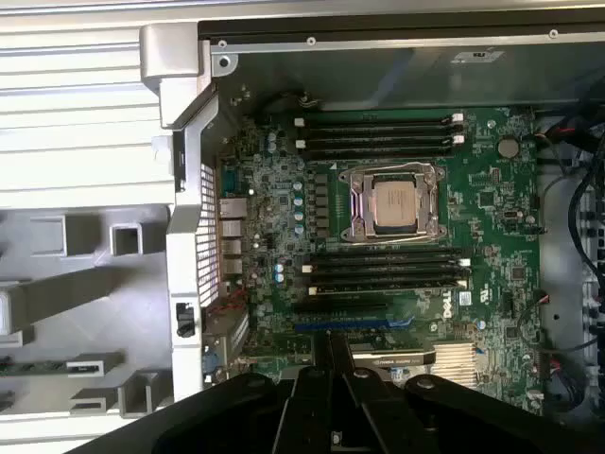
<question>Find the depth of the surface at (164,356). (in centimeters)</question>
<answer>38</answer>
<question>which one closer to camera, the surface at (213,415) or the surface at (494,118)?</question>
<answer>surface at (213,415)</answer>
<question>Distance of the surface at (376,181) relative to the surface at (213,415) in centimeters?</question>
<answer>30</answer>
